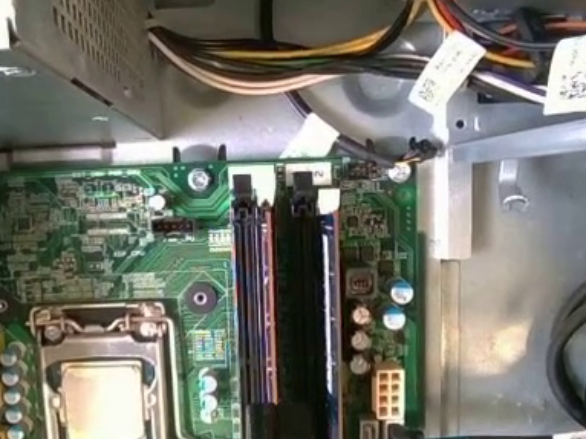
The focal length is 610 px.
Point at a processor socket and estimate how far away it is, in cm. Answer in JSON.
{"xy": [109, 357], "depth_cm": 22.4}
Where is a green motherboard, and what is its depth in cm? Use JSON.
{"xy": [23, 334], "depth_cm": 22.7}
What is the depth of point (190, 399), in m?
0.231
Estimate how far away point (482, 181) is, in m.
0.234
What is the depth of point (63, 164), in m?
0.224
